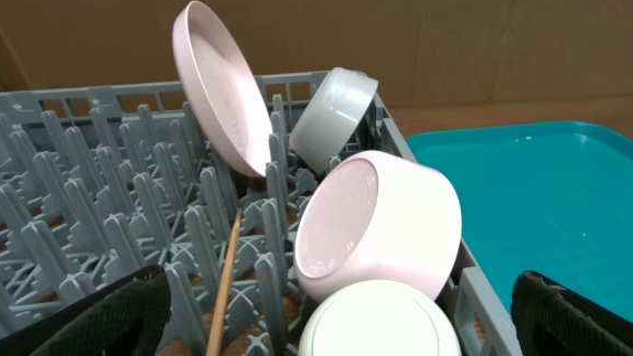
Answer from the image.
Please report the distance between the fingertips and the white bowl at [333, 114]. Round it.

About 25 cm.

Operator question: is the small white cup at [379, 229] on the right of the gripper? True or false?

True.

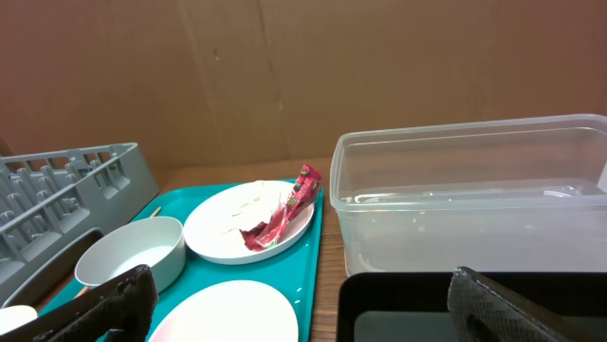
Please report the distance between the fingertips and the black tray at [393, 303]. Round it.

About 23 cm.

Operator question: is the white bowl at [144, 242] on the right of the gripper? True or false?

False.

